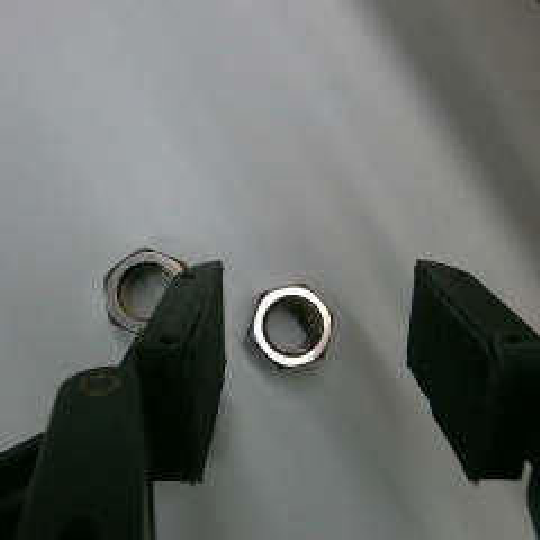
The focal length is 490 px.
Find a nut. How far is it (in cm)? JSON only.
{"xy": [293, 298], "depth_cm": 12.9}
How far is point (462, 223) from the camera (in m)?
0.148
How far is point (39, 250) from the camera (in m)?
0.129
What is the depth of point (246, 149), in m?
0.142
